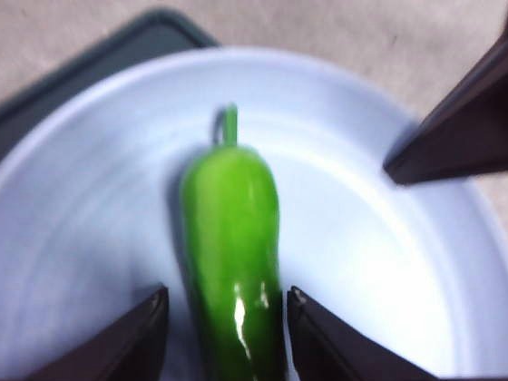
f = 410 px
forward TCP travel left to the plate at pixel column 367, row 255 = 4.6 cm.
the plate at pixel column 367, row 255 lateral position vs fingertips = 6.0 cm to the right.
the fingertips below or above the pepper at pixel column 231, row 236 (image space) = Below.
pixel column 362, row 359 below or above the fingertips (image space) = Below.
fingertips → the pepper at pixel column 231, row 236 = 2.3 cm.
